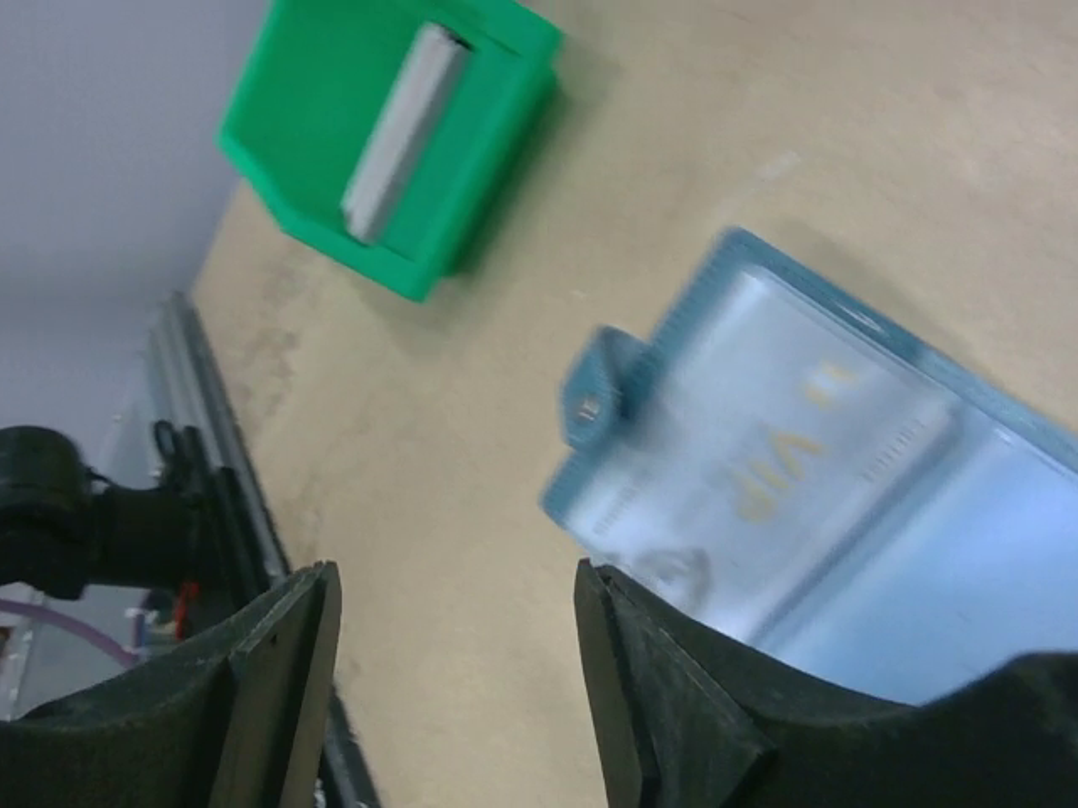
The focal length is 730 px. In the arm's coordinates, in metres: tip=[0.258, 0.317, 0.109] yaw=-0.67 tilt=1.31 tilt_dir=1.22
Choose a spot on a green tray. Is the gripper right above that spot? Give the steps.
Green tray: pixel (322, 66)
Spot straight below the gripper: (692, 577)
Error right in the image ≈ -0.162 m
Error up in the image ≈ 0.279 m
Image right, in the arm's axes = (cos(yaw), sin(yaw)) = (cos(-0.67), sin(-0.67)) = (0.784, -0.621)
Image up, in the arm's axes = (-sin(yaw), cos(yaw)) = (0.621, 0.784)
Move = error right × image right + error up × image up = -0.162 × (0.784, -0.621) + 0.279 × (0.621, 0.784) = (0.046, 0.319) m
New position = tip + move = (0.258, 0.317) + (0.046, 0.319) = (0.304, 0.636) m
Distance to move = √(0.046² + 0.319²) = 0.322 m
Lined up (within 0.02 m)? 0.322 ≥ 0.02, so no
